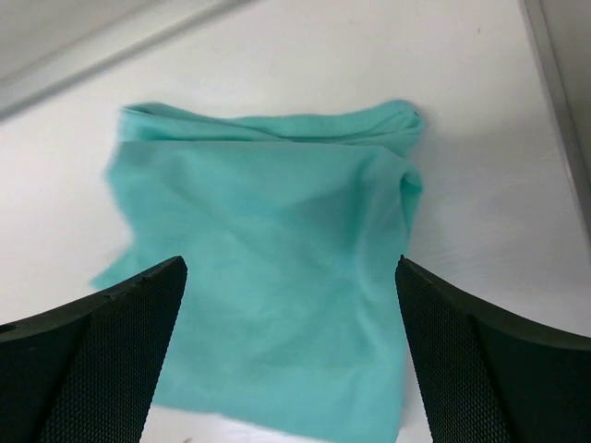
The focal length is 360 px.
which is deeper pixel (25, 115) or pixel (235, 116) Answer: Pixel (25, 115) is further.
What margin of depth does pixel (574, 24) have over pixel (152, 371)? Answer: Around 0.084m deeper.
Depth reading at pixel (112, 422)? Answer: The camera is 0.094m from pixel (112, 422).
What distance is pixel (377, 398) from the camera at? Answer: I'd estimate 0.232m.
What is the depth value of the folded teal t-shirt at pixel (277, 277)? Answer: Close to 0.252m.
